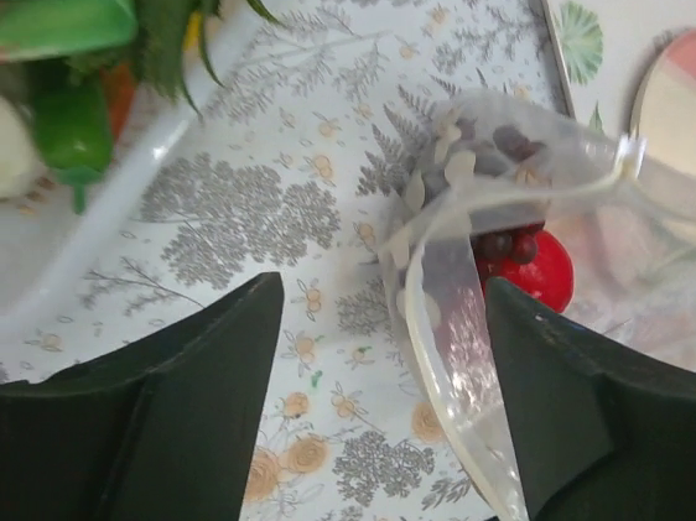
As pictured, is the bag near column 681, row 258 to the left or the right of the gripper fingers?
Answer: Right
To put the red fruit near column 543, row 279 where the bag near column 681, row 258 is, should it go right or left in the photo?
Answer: Right
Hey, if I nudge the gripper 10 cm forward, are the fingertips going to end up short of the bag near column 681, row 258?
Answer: Yes
